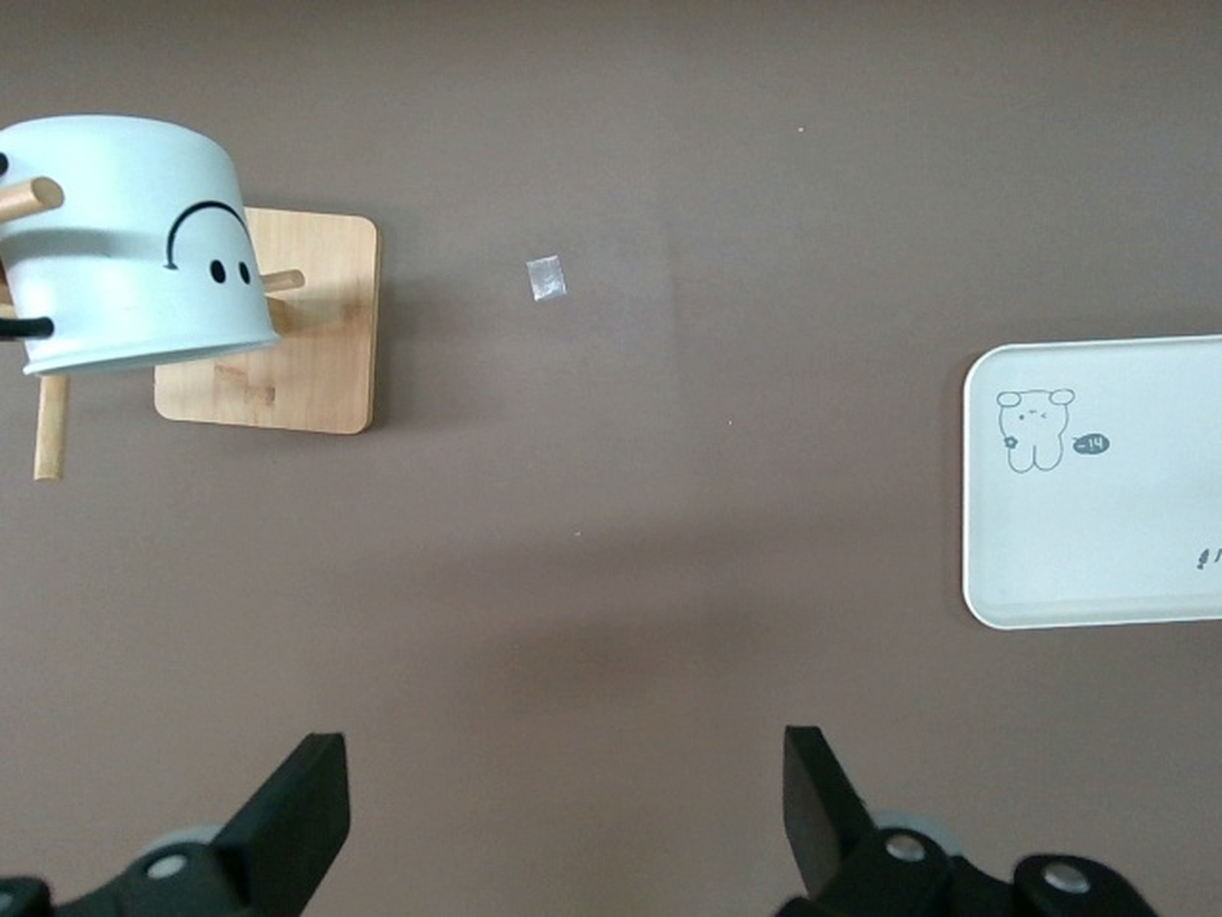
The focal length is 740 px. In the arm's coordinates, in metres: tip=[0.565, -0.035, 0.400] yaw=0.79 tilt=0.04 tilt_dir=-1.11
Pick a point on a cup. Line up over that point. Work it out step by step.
Cup: at (134, 237)
Spot straight below the gripper: (610, 483)
Offset right in the image ≈ -0.168 m
Offset up in the image ≈ 0.137 m
Image right, in the arm's axes = (cos(yaw), sin(yaw)) = (cos(0.79), sin(0.79)) = (0.704, 0.710)
Image up, in the arm's axes = (-sin(yaw), cos(yaw)) = (-0.710, 0.704)
Move = offset right · image right + offset up · image up = -0.168 · (0.704, 0.710) + 0.137 · (-0.710, 0.704) = (-0.216, -0.023) m
Target = tip + move = (0.565, -0.035) + (-0.216, -0.023) = (0.349, -0.058) m
Length of the move = √((-0.216)² + (-0.023)²) = 0.217 m
Lined up already (within 0.02 m)? 0.217 ≥ 0.02, so no
